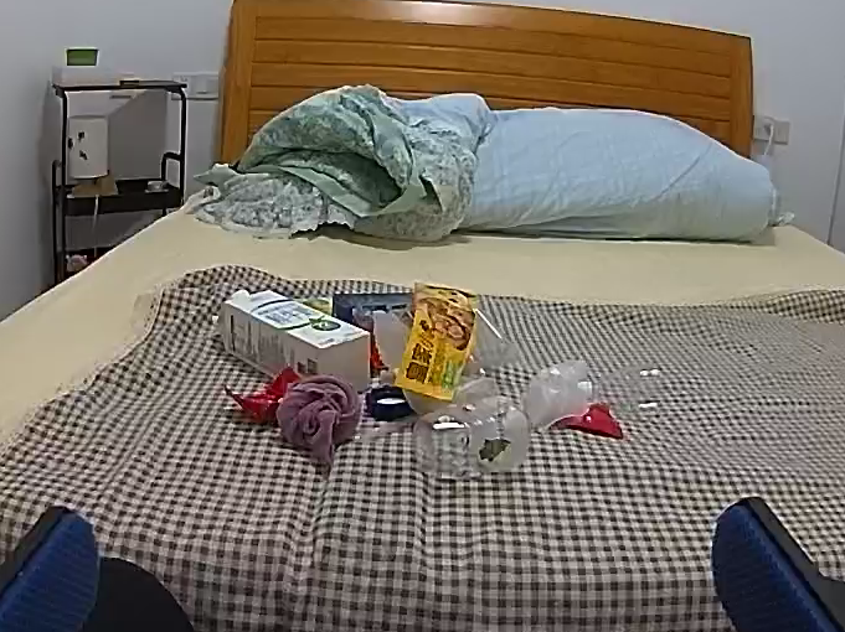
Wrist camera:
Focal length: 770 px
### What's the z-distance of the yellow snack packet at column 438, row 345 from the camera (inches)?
31.0 in.

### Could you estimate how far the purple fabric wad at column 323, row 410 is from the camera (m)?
The camera is 0.692 m from the purple fabric wad at column 323, row 410.

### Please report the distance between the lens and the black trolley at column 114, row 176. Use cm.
Roughly 222.3 cm from the viewpoint.

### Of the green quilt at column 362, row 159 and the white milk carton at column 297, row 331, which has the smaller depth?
Looks like the white milk carton.

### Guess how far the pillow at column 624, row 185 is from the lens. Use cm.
The depth is 173.6 cm.

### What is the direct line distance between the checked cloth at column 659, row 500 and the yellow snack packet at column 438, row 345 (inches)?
About 10.8 in, straight-line.

